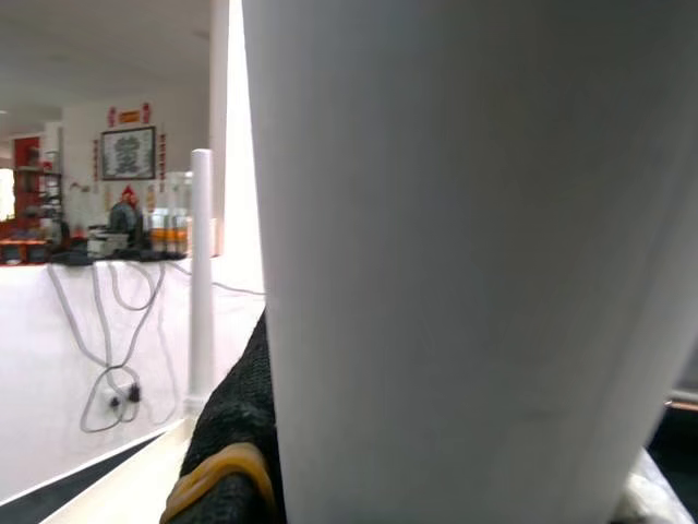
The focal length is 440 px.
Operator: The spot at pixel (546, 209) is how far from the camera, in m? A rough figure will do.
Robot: 0.05
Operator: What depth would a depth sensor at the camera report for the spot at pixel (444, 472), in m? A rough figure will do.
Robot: 0.06
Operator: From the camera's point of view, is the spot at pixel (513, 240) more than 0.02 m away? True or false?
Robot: True
